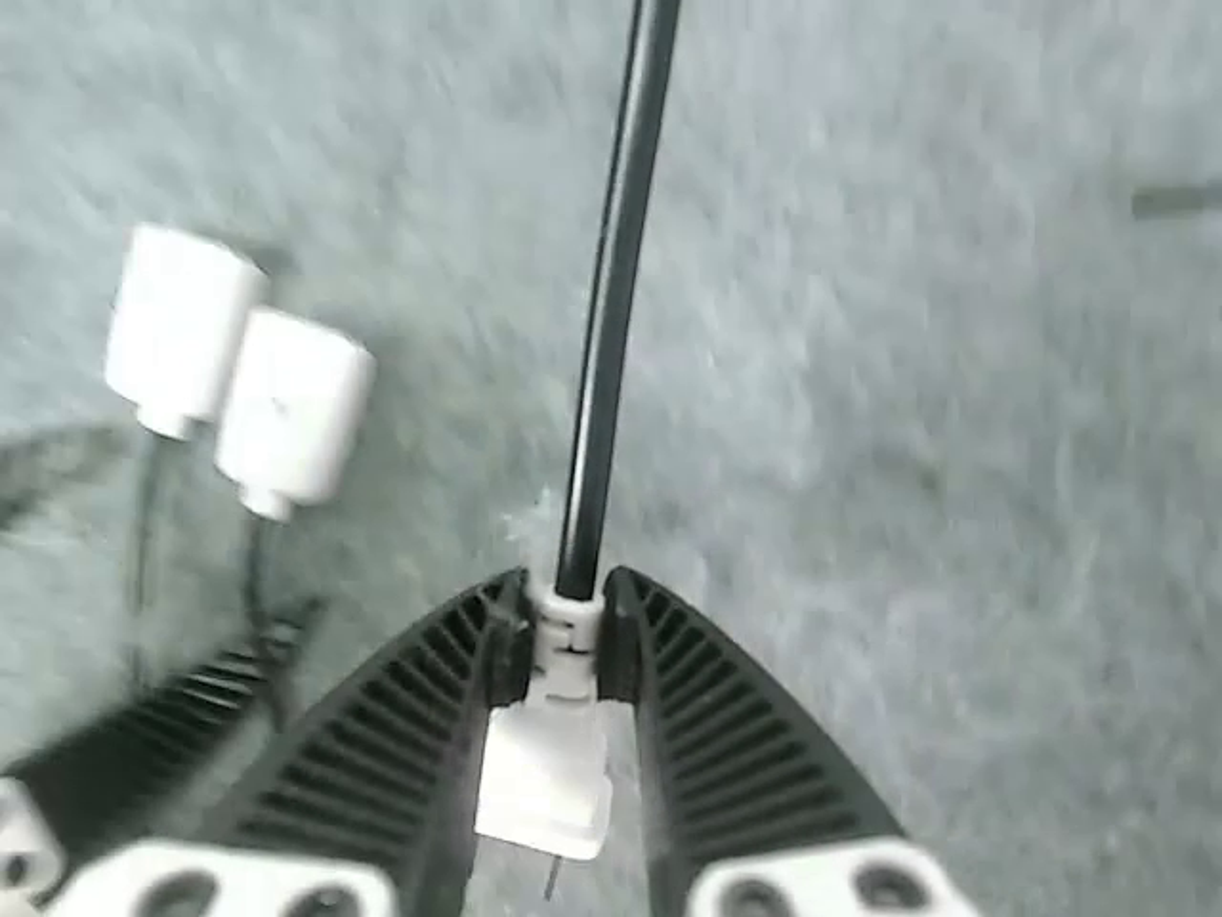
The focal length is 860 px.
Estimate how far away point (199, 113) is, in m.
0.270
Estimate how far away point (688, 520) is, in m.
0.268
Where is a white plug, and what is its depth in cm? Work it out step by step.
Pixel: (302, 377)
Endpoints: (258, 515), (319, 325)
Size in the image = √((319 − 258)² + (515 − 325)²) = 200 px
True size ≈ 6.1 cm
Depth = focal length × true size ÷ size in the image = 860 × 6.1 ÷ 200 = 26.2 cm
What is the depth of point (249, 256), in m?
0.272
